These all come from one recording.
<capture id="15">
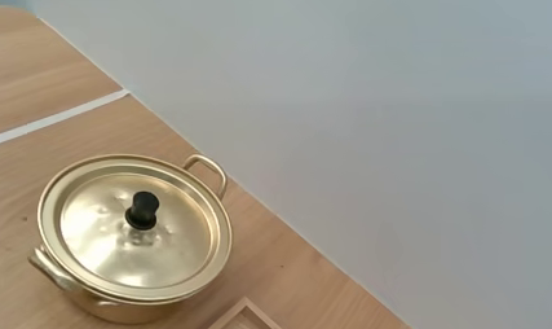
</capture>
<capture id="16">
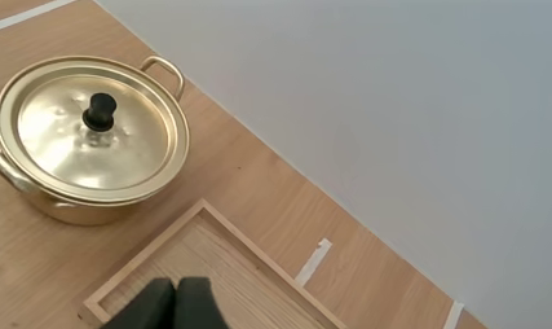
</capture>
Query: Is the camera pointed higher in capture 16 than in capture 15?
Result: No.
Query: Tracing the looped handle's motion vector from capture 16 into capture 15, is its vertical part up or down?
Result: Down.
